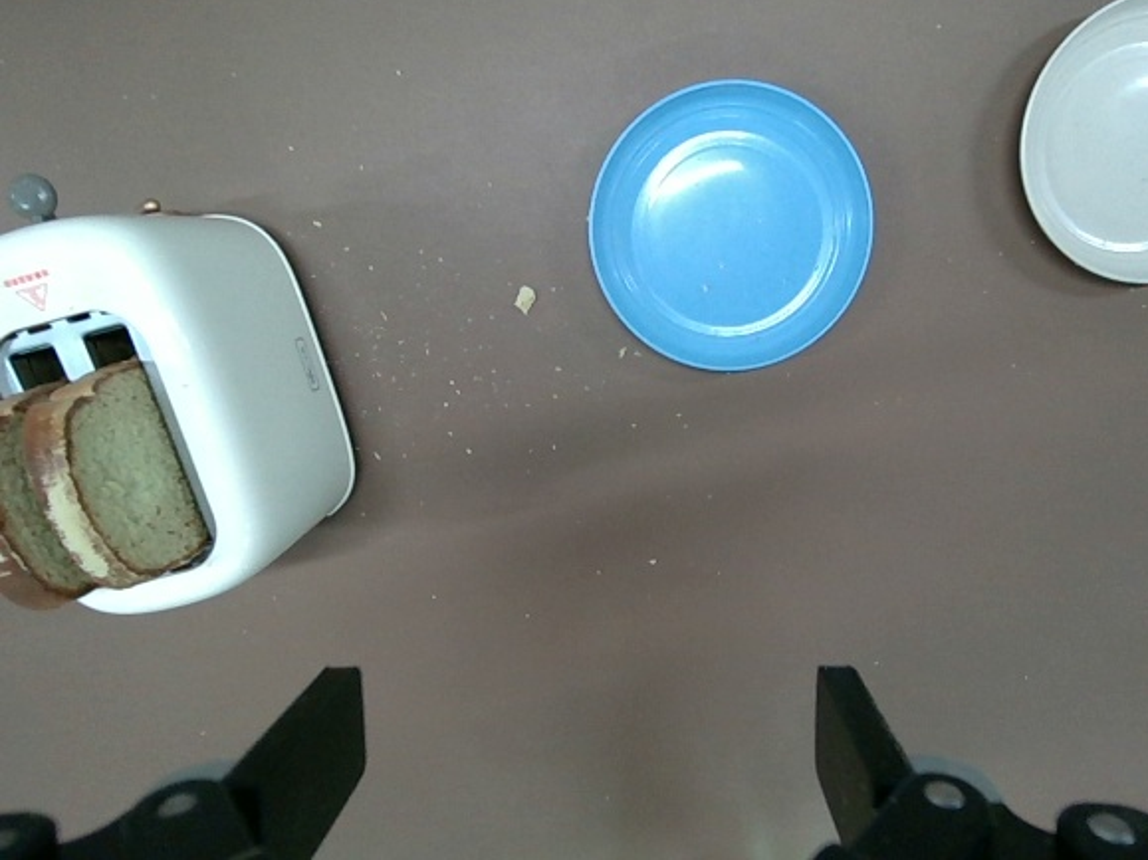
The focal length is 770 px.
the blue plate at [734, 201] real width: 19.8 cm
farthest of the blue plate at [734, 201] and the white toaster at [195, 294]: The blue plate
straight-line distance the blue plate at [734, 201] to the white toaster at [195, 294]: 34.6 cm
